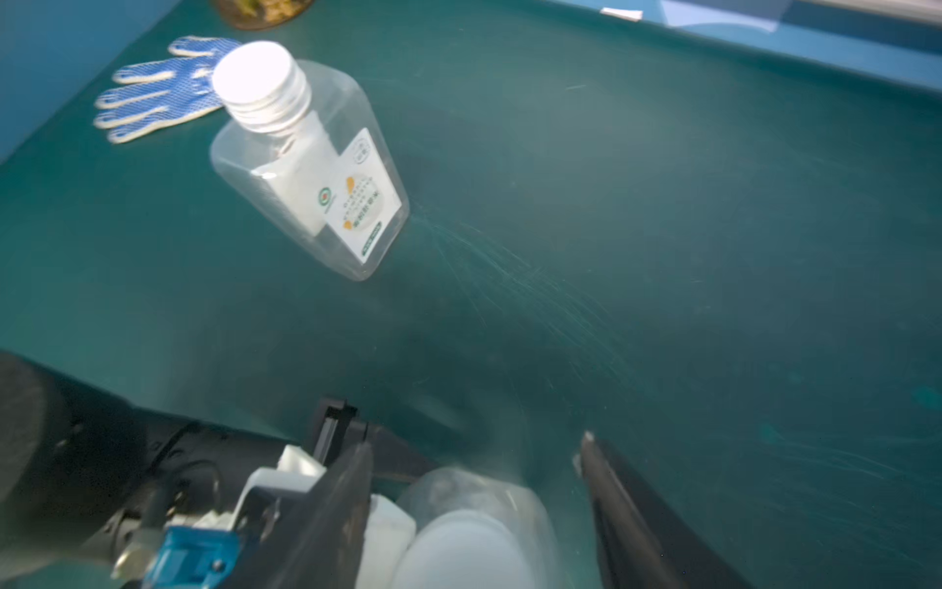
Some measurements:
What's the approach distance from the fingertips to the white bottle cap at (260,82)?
0.131 meters
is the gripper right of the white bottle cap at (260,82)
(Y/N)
Y
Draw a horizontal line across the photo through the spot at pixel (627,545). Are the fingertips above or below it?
above
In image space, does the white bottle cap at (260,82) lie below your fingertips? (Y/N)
N
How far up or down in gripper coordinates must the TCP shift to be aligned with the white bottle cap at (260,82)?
0.095 meters up
